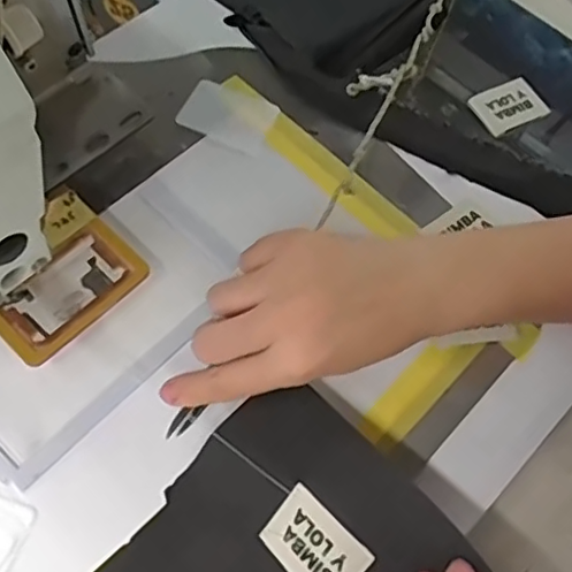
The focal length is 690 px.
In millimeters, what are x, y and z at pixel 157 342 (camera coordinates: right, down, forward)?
(-71, 31, 388)

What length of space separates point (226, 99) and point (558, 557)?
0.34 metres

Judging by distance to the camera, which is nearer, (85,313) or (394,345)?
(394,345)

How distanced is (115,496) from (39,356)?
0.270 ft

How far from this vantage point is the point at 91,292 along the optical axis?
1.330 ft

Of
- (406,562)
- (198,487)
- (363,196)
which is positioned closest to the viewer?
(406,562)

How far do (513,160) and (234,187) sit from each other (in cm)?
18.8

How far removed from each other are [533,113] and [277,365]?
28.0cm

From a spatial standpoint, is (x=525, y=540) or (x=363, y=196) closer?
(x=525, y=540)

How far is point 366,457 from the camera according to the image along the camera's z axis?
13.02 inches

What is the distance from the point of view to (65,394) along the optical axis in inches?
15.01

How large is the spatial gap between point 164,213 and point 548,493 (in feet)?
0.92

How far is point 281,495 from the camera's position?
0.34 m

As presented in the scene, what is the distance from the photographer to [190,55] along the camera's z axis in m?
0.47

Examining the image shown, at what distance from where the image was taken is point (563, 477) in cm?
38.7

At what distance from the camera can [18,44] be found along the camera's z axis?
29.9cm

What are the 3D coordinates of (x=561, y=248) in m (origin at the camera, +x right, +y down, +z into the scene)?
(0.150, -0.021, 0.364)

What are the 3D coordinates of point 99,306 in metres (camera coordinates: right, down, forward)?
(-0.101, 0.011, 0.383)

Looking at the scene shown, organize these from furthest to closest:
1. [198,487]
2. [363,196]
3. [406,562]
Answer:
[363,196] → [198,487] → [406,562]

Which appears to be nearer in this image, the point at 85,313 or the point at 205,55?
the point at 85,313

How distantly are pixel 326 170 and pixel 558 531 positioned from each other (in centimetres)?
25.3

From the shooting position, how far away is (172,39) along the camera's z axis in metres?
0.48

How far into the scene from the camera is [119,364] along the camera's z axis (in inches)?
15.22
